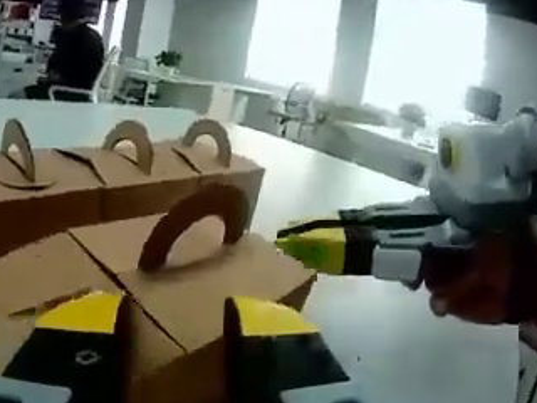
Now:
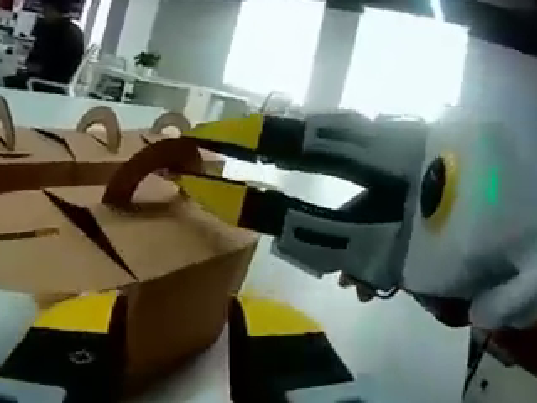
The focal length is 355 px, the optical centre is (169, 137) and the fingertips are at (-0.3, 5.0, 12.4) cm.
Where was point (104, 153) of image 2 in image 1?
[136, 174]
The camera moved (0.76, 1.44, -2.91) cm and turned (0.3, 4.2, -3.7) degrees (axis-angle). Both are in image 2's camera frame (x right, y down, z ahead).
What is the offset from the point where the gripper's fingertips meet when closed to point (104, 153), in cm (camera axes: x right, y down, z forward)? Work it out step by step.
Same point in image 1: (136, 174)
Lens distortion: small
With the camera's turn undone = (136, 174) rotated by (-0.3, -4.2, 3.7) degrees = (107, 173)
Disparity in y = 173 - 153 = 20 px
Pixels from centre = 173 - 137 = 36 px
Depth = (focal length * move down - pixels from centre * move ahead) / disparity = (355 * 1.44 - 36 * (-2.91)) / 20 = (511.2 - (-104.76)) / 20 = 615.96 / 20 = 30.8 cm
Right of the camera = (x - centre x) * depth / focal length = (104 - 169) * 30.8 / 355 = -5.6 cm
Down from the camera = (y - centre y) * depth / focal length = (153 - 137) * 30.8 / 355 = 1.4 cm
From the fingertips = (right, down, depth) - fingertips = (-5.6, 1.4, 30.8) - (-0.3, 5.0, 12.4) = (-5.3, -3.6, 18.4) cm
Is that point where the fingertips would close? no
